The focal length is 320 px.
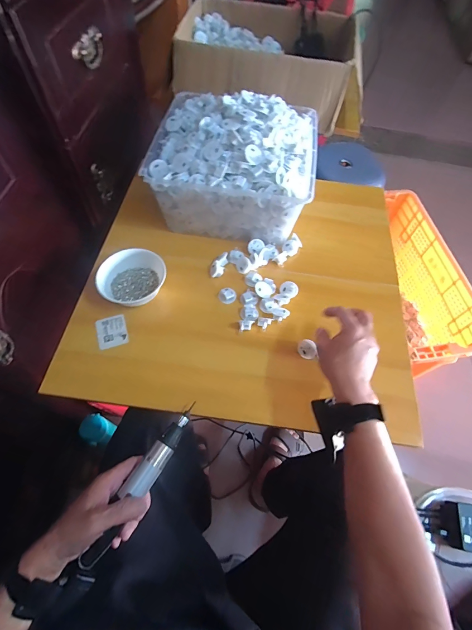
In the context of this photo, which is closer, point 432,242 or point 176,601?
point 176,601

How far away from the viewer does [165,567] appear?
0.429 m

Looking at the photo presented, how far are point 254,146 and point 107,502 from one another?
0.568 meters

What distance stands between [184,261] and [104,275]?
6.38 inches

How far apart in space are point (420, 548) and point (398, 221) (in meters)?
1.010

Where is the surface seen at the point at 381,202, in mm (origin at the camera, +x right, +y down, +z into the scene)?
(331, -256, 723)

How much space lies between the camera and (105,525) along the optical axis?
1.222 feet

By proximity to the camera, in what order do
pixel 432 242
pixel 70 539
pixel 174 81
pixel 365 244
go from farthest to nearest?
1. pixel 432 242
2. pixel 174 81
3. pixel 365 244
4. pixel 70 539

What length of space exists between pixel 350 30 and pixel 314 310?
2.526ft

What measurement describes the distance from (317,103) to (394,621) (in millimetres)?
886

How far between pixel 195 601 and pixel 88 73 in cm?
79.7

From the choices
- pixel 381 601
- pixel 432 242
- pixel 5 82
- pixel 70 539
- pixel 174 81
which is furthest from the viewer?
pixel 432 242

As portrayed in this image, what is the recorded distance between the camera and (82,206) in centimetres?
62.0

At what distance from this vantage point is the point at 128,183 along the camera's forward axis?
2.425 feet

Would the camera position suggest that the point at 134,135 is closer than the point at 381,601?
No

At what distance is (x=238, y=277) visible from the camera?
612 millimetres

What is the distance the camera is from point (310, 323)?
1.853 ft

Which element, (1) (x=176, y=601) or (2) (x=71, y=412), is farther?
(2) (x=71, y=412)

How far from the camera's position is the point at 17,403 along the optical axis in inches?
25.85

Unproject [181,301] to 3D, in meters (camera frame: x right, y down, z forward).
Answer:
(-0.101, -0.024, 0.583)

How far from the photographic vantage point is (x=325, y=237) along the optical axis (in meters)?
0.711

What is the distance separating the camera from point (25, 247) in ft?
1.695

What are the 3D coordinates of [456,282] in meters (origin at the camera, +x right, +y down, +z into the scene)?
(0.611, -0.089, 0.882)
